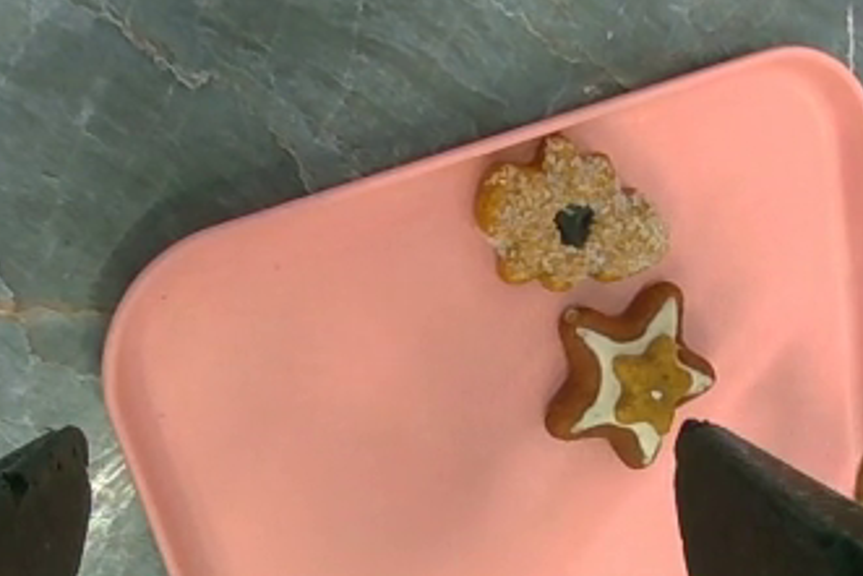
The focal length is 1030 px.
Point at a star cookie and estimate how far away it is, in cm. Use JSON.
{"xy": [632, 376], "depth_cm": 27.3}
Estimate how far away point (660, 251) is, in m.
0.269
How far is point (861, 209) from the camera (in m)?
0.296
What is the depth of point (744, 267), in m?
0.293
